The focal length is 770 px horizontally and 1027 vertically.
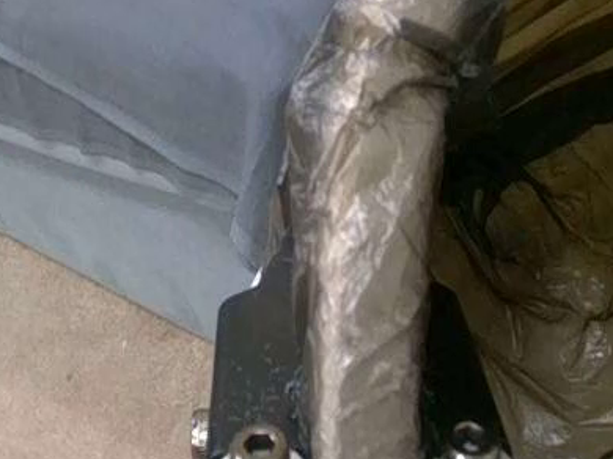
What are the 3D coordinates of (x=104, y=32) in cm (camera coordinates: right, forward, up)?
(-14.2, 52.1, 10.2)

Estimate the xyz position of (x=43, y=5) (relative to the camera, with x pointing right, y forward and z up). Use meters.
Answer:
(-0.200, 0.564, 0.126)

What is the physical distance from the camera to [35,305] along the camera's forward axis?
81.6 centimetres

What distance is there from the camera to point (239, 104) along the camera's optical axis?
461 mm

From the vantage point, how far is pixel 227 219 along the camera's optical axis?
545 mm

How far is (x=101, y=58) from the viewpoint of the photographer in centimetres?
52.5

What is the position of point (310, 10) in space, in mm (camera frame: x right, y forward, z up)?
(1, 469, 100)

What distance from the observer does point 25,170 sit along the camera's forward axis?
0.74 meters

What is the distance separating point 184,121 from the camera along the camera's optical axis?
494 mm

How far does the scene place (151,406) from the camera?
2.250 ft

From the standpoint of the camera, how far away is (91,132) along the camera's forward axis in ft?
1.89

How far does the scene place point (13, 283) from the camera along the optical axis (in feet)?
2.79
